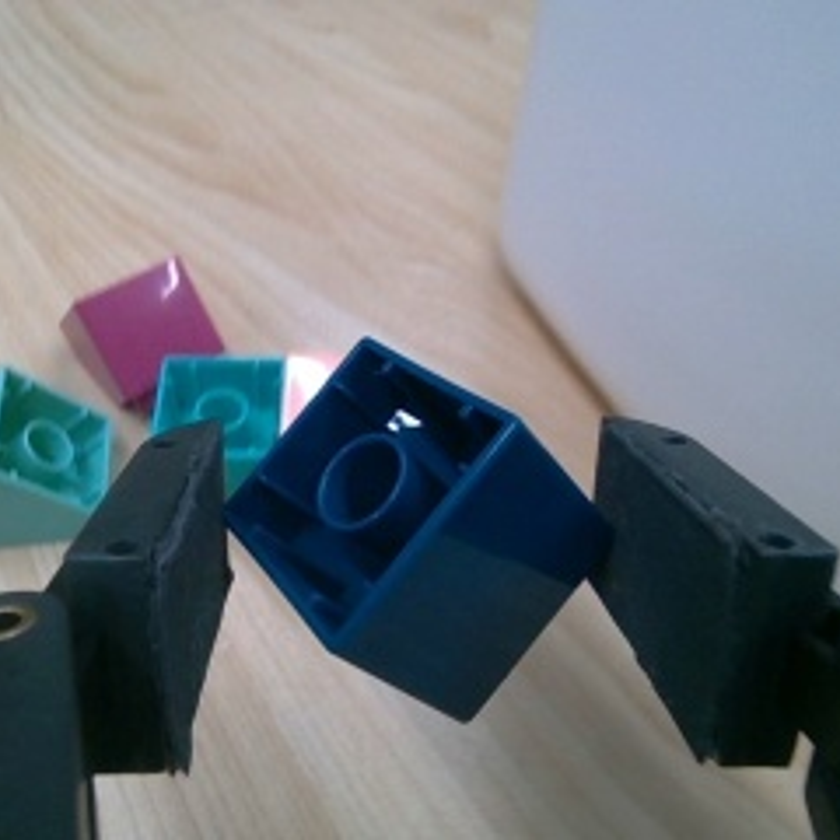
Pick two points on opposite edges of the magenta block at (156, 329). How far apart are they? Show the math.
Real span ≈ 3.4 cm
Edge pixels: (90, 366), (200, 305)
Span in pixels = √((200 − 90)² + (366 − 305)²) = 126 px
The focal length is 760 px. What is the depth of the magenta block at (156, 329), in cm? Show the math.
Distance from the camera = focal length × real span ÷ span in pixels = 760 × 3.4 ÷ 126 = 20.5 cm
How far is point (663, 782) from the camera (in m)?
0.15
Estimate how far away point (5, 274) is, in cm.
24.6
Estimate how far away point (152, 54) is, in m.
0.34
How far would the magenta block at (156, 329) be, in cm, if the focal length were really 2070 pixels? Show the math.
Distance from the camera = focal length × real span ÷ span in pixels = 2070 × 3.4 ÷ 126 = 55.9 cm
